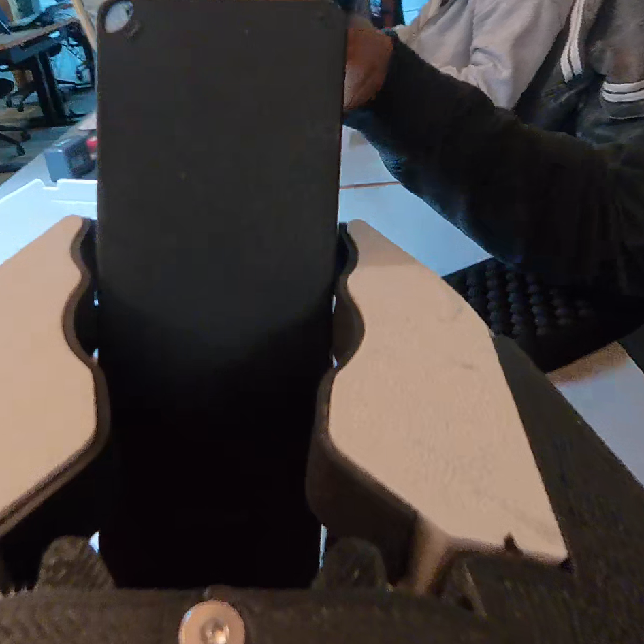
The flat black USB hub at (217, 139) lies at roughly 9.6 cm from the camera.
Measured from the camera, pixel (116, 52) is 8.8 cm away.
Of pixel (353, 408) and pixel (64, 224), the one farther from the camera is pixel (64, 224).
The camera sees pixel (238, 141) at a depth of 9.6 cm.
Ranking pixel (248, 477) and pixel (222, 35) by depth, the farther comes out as pixel (248, 477).
